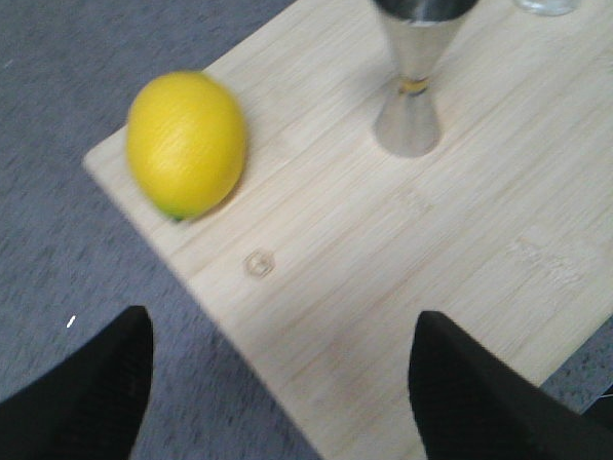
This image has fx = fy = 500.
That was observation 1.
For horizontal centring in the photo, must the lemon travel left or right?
Right
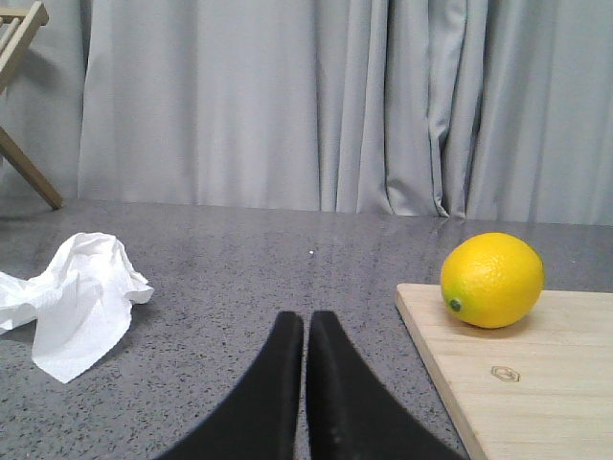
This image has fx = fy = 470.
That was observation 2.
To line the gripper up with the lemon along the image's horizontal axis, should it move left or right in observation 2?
Right
